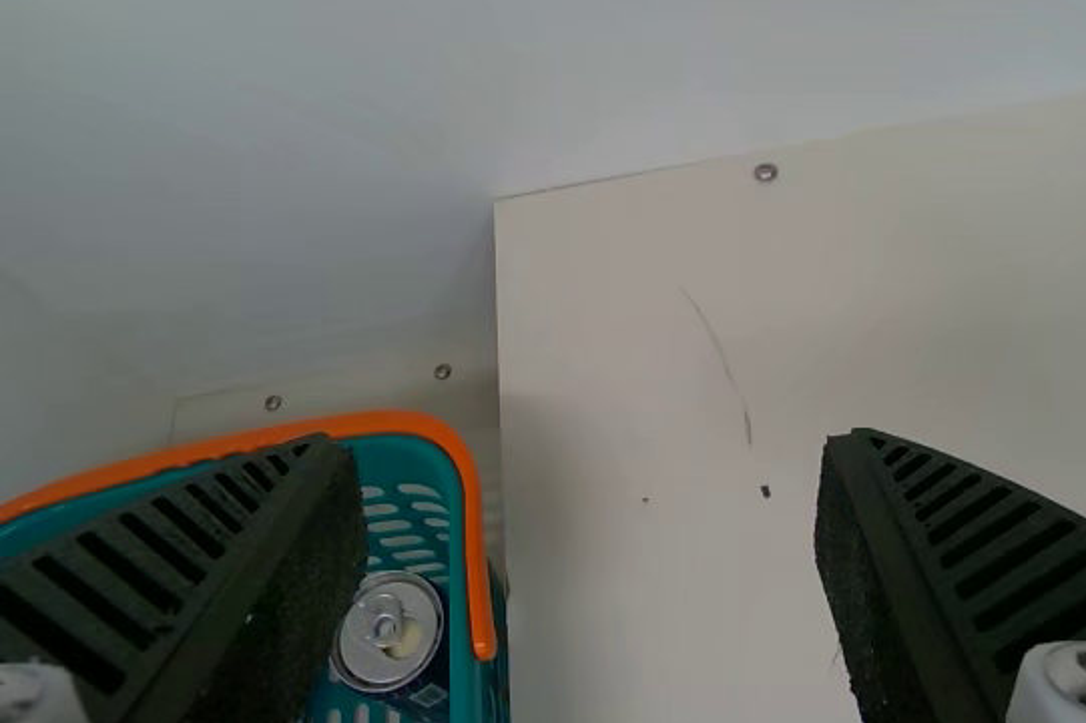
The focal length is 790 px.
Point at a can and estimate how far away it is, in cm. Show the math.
Position in the image: (390, 655)
Edge pixels: (390, 571), (390, 705)
Size in the image = 705 - 571 = 134 px
Physical size ≈ 5.8 cm
Depth = focal length × physical size / size in the image = 790 × 5.8 / 134 = 34.2 cm
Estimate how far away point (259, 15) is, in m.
0.371
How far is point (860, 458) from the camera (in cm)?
11.1
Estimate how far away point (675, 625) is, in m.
0.348
